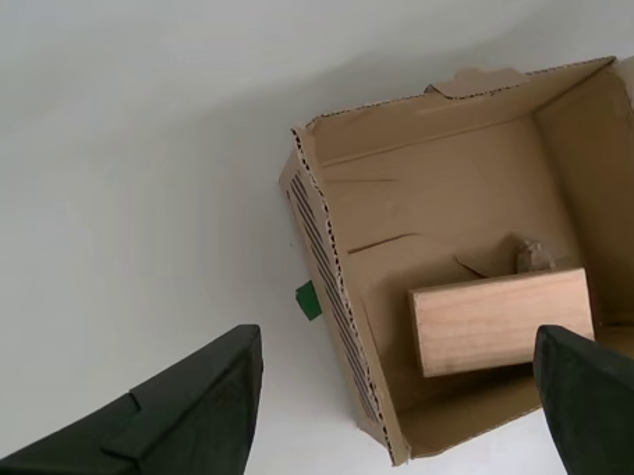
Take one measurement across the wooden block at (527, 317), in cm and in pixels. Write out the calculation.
Actual size: about 12.5 cm
Opposite edges: (413, 334), (590, 308)
Size in pixels = sqrt((590 - 413)^2 + (334 - 308)^2) = 179 px
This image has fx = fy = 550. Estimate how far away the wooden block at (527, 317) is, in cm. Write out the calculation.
Depth = focal length * actual size / size in pixels = 550 * 12.5 / 179 = 38.4 cm
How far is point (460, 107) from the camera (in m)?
0.375
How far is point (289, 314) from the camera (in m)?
0.400
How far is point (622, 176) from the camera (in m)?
0.396
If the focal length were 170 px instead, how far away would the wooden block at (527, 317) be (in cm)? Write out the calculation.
Depth = focal length * actual size / size in pixels = 170 * 12.5 / 179 = 11.9 cm
